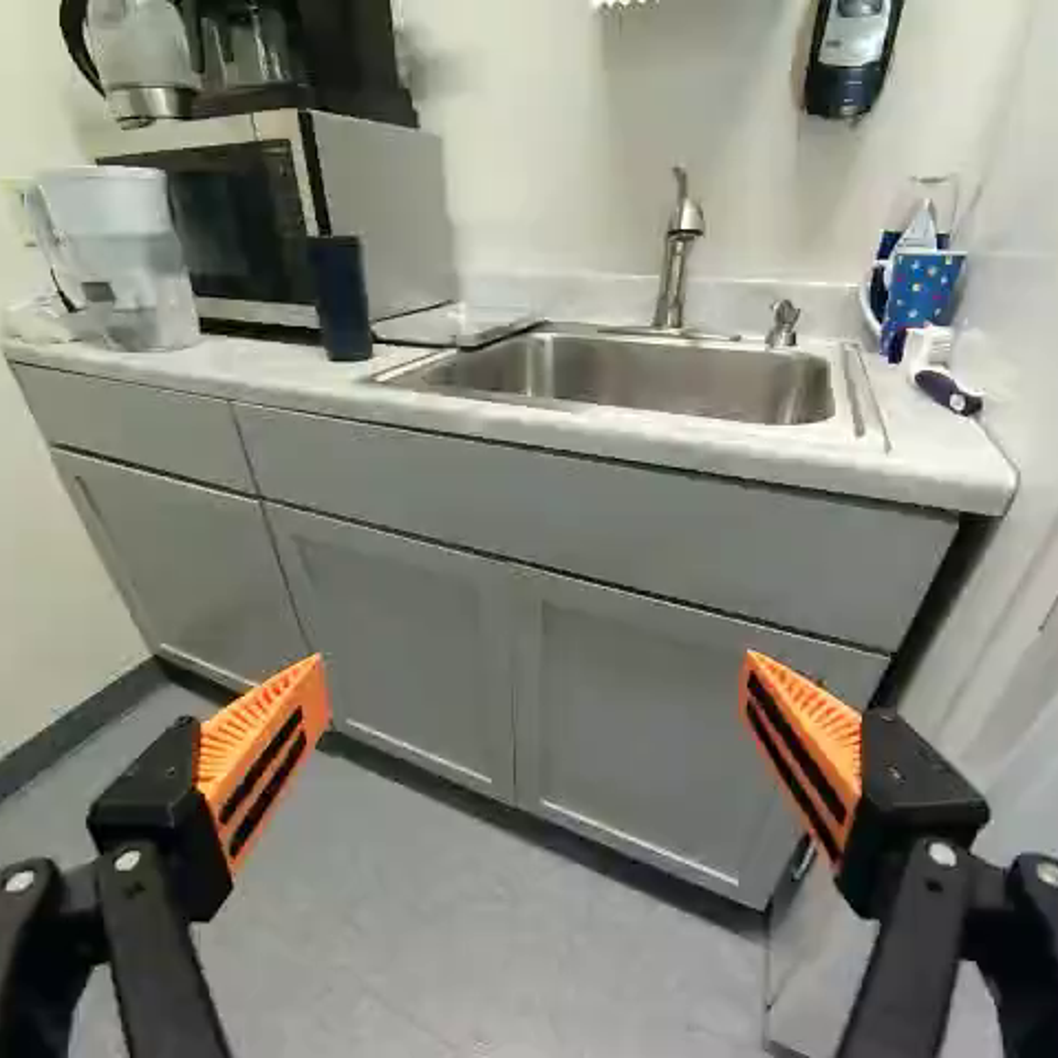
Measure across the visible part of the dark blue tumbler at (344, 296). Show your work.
Real size ≈ 7.6 cm
Edges: (315, 300), (368, 294)
Apparent size = sqrt((368 - 315)^2 + (300 - 294)^2) = 53 px
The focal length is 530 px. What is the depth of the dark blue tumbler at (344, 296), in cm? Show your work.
Distance = focal length * real size / apparent size = 530 * 7.6 / 53 = 76.0 cm
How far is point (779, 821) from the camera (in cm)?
71.6
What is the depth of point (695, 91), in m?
0.865
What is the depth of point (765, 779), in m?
0.701
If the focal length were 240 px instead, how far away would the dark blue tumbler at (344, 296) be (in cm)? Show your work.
Distance = focal length * real size / apparent size = 240 * 7.6 / 53 = 34.4 cm
